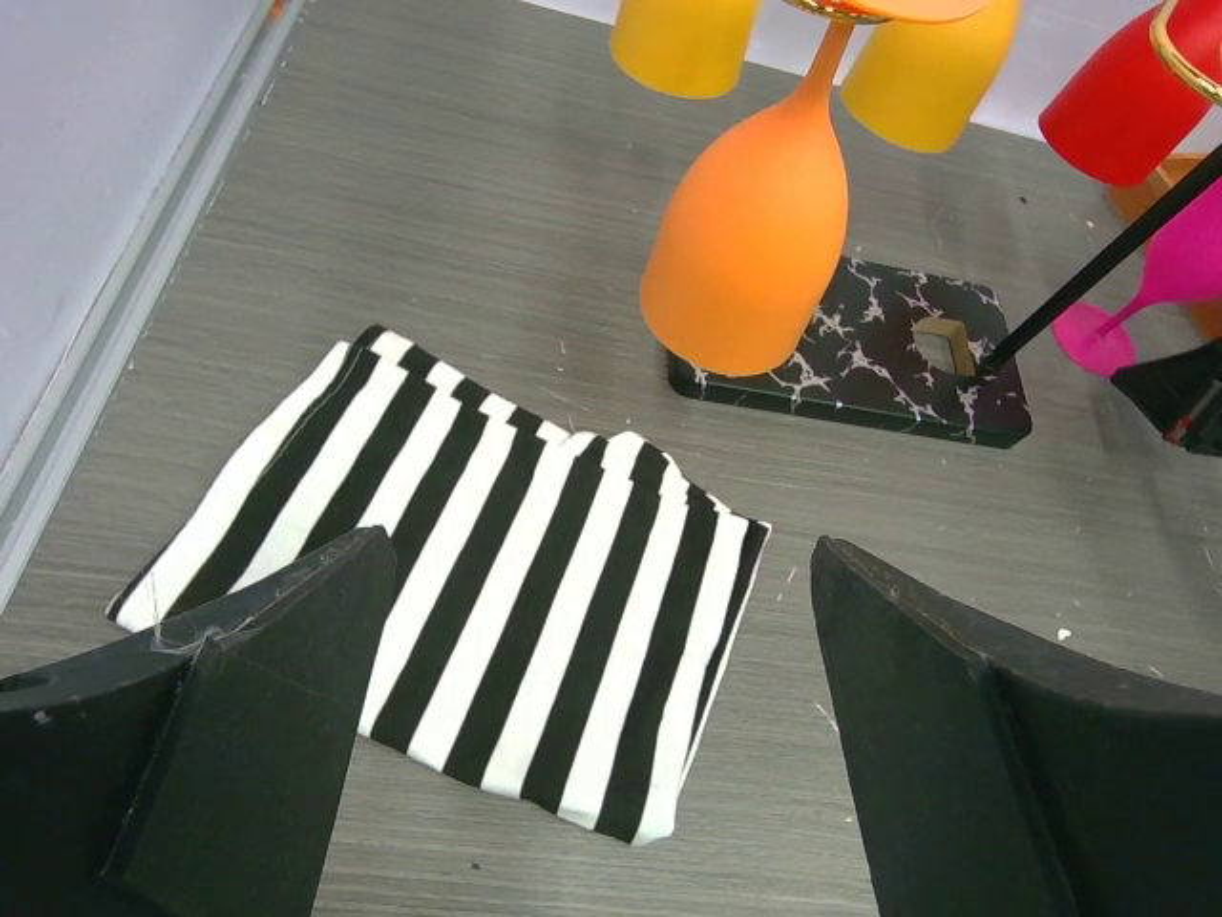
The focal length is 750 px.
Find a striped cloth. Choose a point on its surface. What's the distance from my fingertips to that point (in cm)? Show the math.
Where the fingertips would meet: at (600, 547), depth ~ 14.9 cm
Striped cloth: at (575, 583), depth ~ 41.0 cm
Ahead = object depth - fingertip depth = 41.0 - 14.9 = 26.1 cm
Right of the fingertips ~ -1.7 cm
Down from the fingertips ~ 4.9 cm
Total distance = sqrt(ahead**2 + right**2 + down**2) = sqrt(26.1**2 + (-1.7)**2 + 4.9**2) = 26.6 cm
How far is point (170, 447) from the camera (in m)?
0.404
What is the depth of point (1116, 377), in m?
0.561
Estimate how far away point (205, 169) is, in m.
0.502
